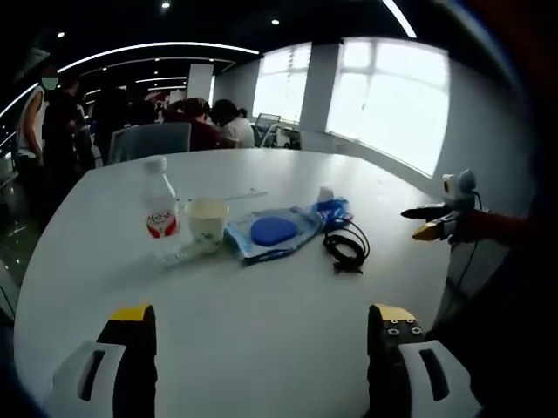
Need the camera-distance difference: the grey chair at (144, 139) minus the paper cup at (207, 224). 558mm
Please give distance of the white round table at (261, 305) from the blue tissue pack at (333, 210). 315mm
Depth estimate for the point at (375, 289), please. 281mm
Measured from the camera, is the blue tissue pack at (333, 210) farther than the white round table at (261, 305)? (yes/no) yes
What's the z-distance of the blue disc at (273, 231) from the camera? 377mm
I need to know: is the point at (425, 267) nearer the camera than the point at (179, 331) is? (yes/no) no
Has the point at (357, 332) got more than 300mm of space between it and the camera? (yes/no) no
